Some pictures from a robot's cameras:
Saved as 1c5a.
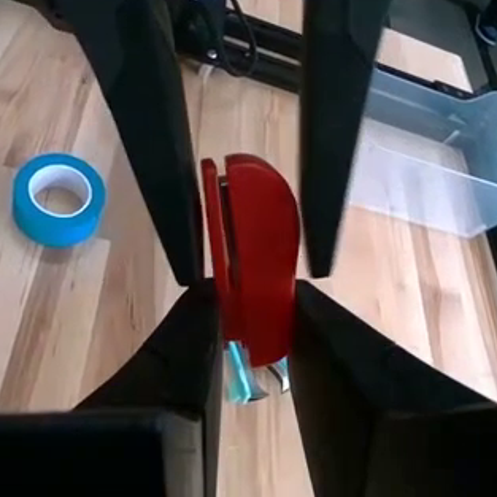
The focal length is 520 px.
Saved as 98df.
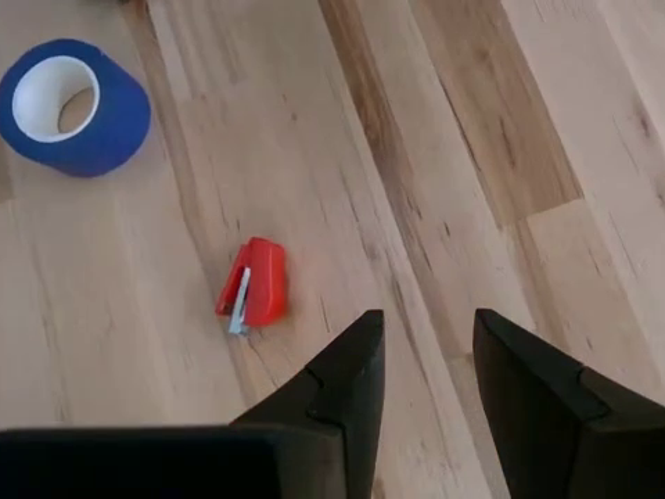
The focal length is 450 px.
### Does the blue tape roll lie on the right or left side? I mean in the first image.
left

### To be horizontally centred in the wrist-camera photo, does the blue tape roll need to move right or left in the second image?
right

